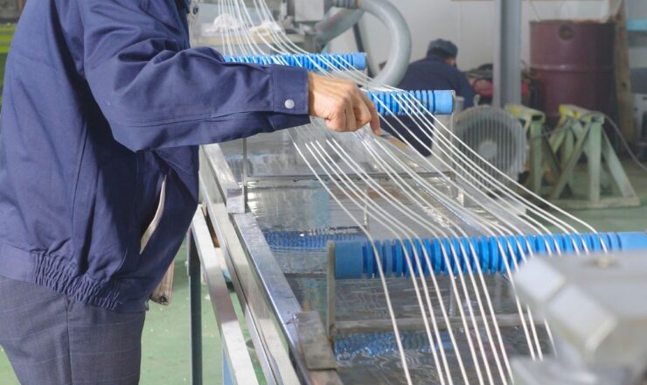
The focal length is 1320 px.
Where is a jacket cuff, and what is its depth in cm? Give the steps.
Position in the image: (289, 90)
Endpoints: (285, 66), (295, 114)
Size in pixels = √((295 − 285)² + (114 − 66)²) = 49 px
Real size ≈ 13.8 cm
Distance from the camera = focal length × real size / size in pixels = 1320 × 13.8 / 49 = 371.8 cm
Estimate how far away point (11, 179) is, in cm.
399.0
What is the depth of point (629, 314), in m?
3.033
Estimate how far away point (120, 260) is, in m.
3.973
